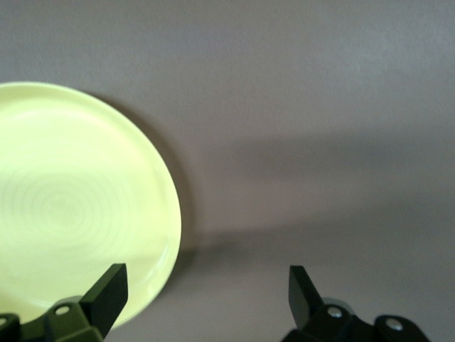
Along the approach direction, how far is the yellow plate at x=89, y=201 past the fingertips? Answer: For the fingertips to be even with the yellow plate at x=89, y=201, the arm must advance 4.3 cm.
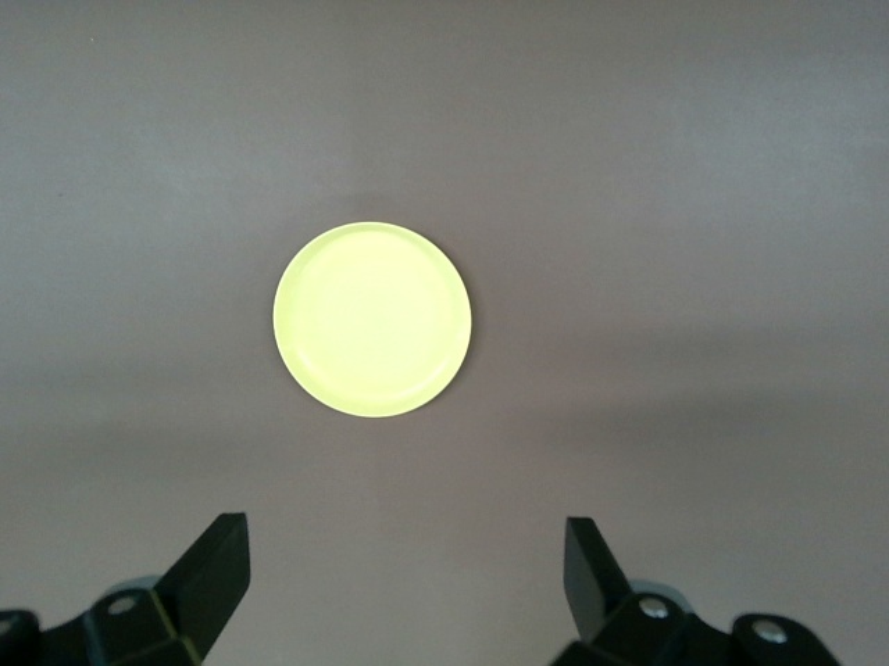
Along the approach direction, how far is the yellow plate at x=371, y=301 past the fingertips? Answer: For the fingertips to be even with the yellow plate at x=371, y=301, the arm must advance 35.9 cm.
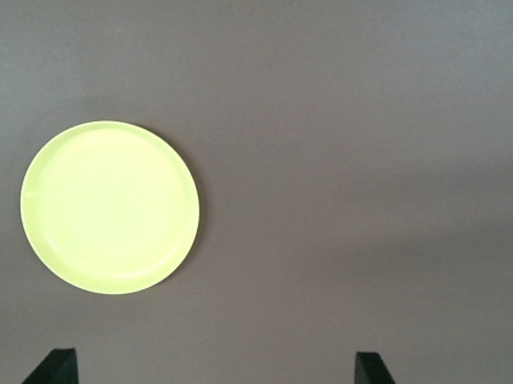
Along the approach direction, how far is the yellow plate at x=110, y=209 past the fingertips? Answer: For the fingertips to be even with the yellow plate at x=110, y=209, the arm must advance 34.4 cm.
